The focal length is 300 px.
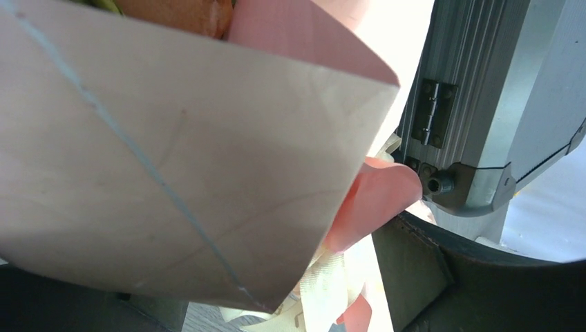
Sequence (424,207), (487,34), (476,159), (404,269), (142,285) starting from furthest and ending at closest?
(424,207) → (476,159) → (487,34) → (404,269) → (142,285)

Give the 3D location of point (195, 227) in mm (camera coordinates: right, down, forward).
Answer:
(-20, 13, 62)

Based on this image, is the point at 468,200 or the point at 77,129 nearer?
the point at 77,129

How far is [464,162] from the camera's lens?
0.19m

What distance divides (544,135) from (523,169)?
0.03m

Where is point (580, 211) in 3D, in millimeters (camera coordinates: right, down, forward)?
(601, 93, 618)

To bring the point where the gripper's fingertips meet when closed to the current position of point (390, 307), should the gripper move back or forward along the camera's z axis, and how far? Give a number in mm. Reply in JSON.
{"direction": "back", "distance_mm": 34}

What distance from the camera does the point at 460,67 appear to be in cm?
17.4

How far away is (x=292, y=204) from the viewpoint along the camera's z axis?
0.06 m

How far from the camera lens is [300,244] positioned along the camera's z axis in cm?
6.8

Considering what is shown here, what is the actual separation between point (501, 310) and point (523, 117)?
15.8 centimetres

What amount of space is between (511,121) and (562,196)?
645 millimetres

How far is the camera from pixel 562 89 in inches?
7.85

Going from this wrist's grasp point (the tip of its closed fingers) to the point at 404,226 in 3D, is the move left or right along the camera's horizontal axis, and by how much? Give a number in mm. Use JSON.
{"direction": "right", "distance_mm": 42}

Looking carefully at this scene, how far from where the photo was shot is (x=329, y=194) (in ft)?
0.20

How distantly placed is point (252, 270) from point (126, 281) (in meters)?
0.03

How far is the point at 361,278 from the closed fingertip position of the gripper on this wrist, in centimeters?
5.7

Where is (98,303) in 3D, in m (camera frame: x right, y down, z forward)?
(-0.042, 0.030, 0.064)

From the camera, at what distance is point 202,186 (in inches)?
2.24

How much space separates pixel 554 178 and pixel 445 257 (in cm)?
73.6

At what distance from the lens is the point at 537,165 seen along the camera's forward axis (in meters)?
0.24

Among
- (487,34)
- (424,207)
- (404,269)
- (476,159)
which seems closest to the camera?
(404,269)

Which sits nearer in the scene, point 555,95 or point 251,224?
point 251,224

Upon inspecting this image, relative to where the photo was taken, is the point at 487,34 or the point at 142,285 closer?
the point at 142,285

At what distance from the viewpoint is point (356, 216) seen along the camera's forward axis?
11.4 centimetres

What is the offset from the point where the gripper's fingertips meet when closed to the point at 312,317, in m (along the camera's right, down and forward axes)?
(0.014, 0.063, 0.012)
